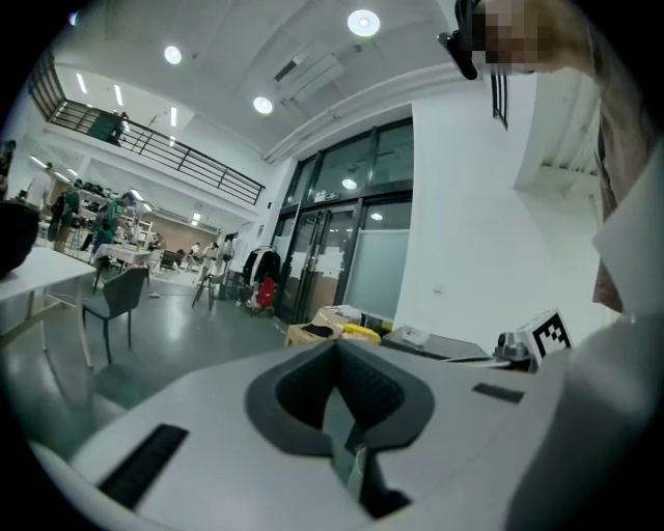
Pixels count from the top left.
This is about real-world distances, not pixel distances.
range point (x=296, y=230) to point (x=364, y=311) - 233 cm.
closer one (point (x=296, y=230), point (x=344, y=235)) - Point (x=344, y=235).
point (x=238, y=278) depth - 350 cm.
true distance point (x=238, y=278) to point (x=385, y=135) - 471 cm.
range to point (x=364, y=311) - 210 cm.
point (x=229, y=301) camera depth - 336 cm.
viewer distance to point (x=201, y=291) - 263 cm.
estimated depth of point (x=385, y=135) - 267 cm.
